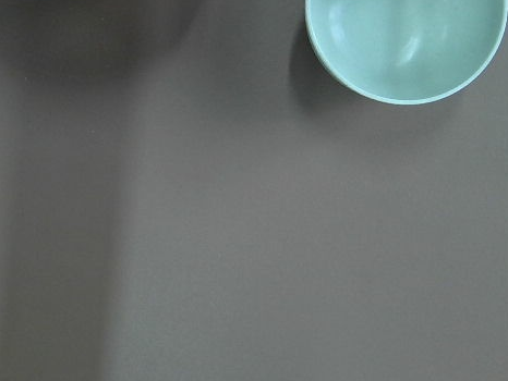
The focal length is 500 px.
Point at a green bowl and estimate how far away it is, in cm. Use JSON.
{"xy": [406, 3], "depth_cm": 38.7}
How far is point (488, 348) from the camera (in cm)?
39.8
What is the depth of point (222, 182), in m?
0.40
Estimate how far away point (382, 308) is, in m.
0.40
